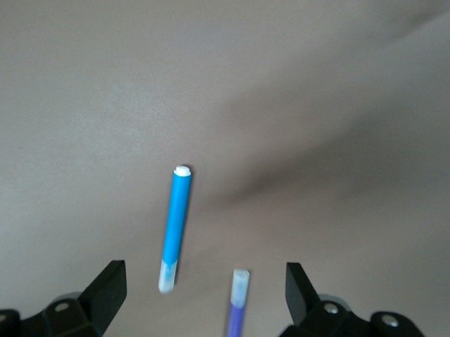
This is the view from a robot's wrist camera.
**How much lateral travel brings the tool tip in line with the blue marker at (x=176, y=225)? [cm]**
left by 3.6 centimeters

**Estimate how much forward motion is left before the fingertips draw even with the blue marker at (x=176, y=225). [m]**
0.094 meters

